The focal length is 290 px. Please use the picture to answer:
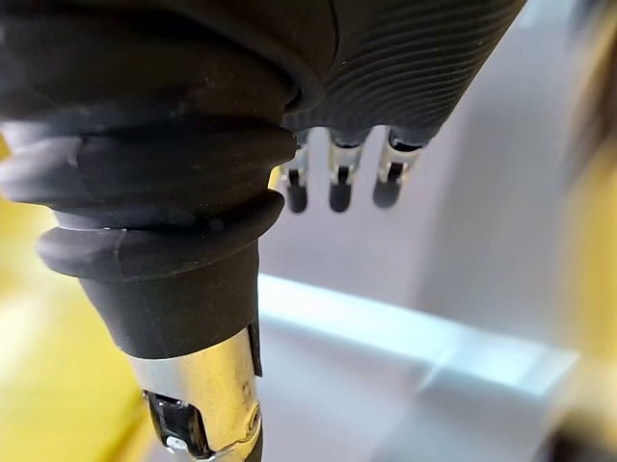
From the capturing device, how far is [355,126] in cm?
9.5

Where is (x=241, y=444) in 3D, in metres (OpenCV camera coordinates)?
(-0.020, 0.068, 0.098)

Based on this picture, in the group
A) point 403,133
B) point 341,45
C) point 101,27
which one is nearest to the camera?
point 101,27

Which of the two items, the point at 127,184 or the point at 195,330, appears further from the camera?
the point at 195,330

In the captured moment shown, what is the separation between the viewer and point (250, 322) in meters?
0.09

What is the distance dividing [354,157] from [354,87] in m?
0.07

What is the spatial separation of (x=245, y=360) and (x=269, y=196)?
50 millimetres

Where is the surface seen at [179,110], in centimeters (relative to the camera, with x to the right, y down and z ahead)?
(-2.0, -2.2, 4.7)

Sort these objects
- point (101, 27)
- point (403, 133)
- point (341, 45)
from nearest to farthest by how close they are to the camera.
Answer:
point (101, 27) < point (341, 45) < point (403, 133)

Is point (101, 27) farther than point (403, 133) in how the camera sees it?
No

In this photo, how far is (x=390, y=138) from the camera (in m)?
0.12

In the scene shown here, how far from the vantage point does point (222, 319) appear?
0.253 ft

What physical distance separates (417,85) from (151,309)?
0.09 metres

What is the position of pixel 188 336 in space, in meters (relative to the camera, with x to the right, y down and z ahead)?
(-0.029, 0.024, 0.075)

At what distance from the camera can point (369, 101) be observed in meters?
0.08

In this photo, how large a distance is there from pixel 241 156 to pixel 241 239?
0.061 ft

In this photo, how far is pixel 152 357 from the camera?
77mm

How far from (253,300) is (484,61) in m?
0.09

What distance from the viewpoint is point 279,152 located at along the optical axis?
0.209 ft

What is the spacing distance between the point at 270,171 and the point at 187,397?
68 millimetres

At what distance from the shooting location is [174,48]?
1.70 inches

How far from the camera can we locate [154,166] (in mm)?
49

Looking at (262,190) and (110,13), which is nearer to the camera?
(110,13)
